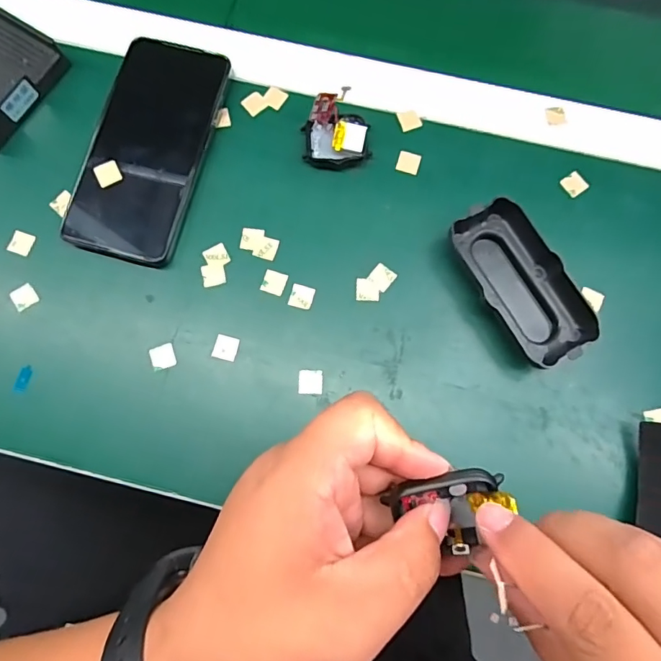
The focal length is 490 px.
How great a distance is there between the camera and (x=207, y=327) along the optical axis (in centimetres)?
33.1

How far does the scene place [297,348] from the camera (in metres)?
0.327

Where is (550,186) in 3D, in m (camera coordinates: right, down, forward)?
(0.158, -0.104, 0.350)

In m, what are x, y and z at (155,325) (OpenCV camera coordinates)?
(-0.119, -0.004, 0.329)

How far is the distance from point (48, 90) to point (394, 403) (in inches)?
13.59

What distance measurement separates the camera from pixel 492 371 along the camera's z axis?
32.6 centimetres

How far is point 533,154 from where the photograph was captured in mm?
357

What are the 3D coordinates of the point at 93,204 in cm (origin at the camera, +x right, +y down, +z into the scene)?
(-16.4, -8.7, 33.7)

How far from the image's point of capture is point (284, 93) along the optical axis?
36.6 centimetres

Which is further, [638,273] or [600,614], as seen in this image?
[638,273]

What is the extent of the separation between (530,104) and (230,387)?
0.302 m

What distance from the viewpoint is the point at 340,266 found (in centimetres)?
33.9

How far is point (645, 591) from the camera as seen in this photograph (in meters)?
0.149

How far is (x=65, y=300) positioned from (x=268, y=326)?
0.142 meters

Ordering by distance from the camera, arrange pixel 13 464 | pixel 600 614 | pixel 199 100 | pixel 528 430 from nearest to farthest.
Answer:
pixel 600 614
pixel 528 430
pixel 199 100
pixel 13 464

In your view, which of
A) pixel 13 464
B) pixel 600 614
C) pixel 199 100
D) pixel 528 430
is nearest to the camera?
pixel 600 614

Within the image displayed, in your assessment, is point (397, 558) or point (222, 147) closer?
point (397, 558)

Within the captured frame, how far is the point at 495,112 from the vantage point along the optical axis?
0.362 m

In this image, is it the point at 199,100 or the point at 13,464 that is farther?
the point at 13,464

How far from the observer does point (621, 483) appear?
0.310 meters

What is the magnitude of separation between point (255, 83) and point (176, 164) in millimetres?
89

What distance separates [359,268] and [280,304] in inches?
2.38

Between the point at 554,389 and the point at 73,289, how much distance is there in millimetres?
333
